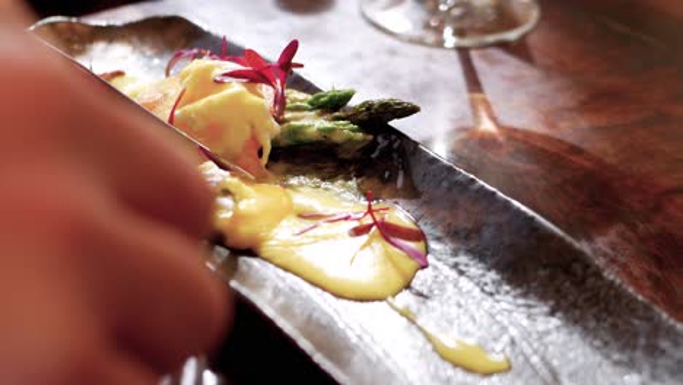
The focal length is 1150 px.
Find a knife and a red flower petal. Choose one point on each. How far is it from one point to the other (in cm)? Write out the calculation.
Knife: at (151, 115), depth ≈ 36.1 cm
Red flower petal: at (402, 231), depth ≈ 39.6 cm
Difference in the image plane ≈ 8.9 cm
Depth difference = 39.6 − 36.1 = 3.5 cm
Straight-line distance = √(difference in the image plane² + depth difference²) = √(8.9² + 3.5²) = 9.6 cm
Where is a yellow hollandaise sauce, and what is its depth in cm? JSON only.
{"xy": [315, 235], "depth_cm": 39.0}
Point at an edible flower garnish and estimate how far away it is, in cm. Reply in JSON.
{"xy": [250, 70], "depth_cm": 44.8}
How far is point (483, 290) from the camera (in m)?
0.37
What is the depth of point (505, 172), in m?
0.45
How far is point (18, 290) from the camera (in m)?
0.23
